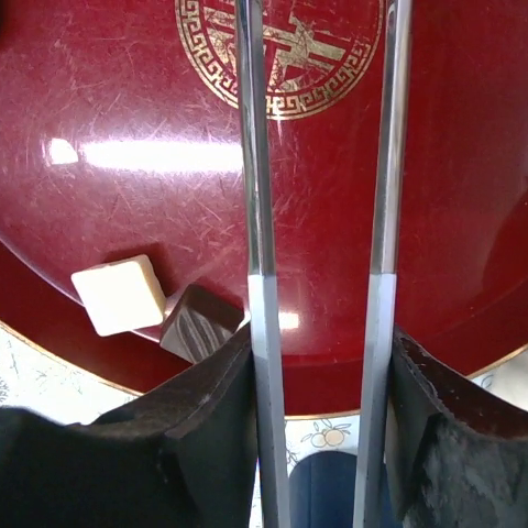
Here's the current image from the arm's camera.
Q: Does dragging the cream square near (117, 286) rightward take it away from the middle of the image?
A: no
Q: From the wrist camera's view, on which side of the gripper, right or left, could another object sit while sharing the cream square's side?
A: left
